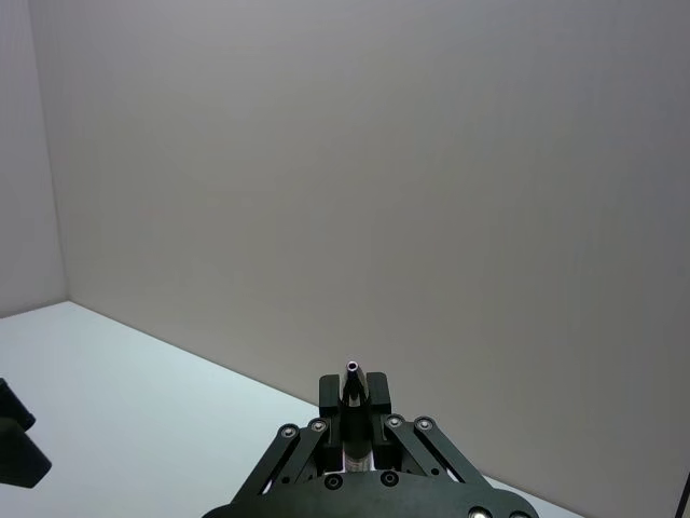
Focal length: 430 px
The surface at (73, 323) has a depth from the camera of 29.4 in.
The distance from the camera to the surface at (502, 176) is 14.9 in.
For the surface at (514, 479) versus the surface at (104, 131), closer to the camera is the surface at (514, 479).
Looking at the surface at (221, 67) and the surface at (632, 246), the camera sits closer to the surface at (632, 246).
From the lens, the surface at (553, 281) is about 14.8 in away.
Taking depth into account, the surface at (73, 323) and the surface at (632, 246) are 32.6 in apart.
In the real scene, the surface at (553, 281) and the surface at (221, 67) are separated by 17.4 in, point to point.
